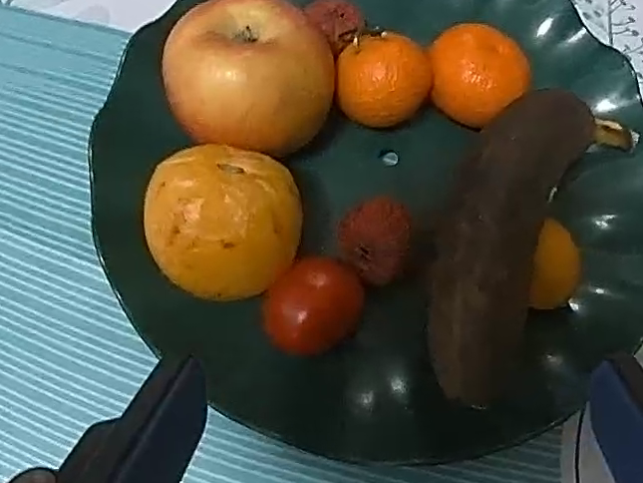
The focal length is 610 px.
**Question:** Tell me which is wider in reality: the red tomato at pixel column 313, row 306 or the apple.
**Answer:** apple

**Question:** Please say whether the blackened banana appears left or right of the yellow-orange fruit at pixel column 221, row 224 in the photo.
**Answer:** right

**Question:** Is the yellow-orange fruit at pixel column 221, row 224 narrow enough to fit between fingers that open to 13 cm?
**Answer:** Yes.

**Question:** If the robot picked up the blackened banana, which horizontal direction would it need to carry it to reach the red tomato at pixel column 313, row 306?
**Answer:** left

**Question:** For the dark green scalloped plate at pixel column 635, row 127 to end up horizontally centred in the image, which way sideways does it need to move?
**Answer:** left

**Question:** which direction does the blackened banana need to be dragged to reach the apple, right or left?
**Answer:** left

